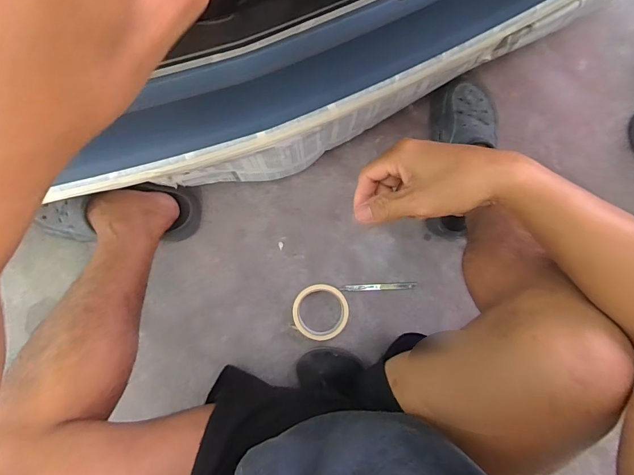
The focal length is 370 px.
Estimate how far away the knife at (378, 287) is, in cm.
68.4
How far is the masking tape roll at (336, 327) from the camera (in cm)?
66.1
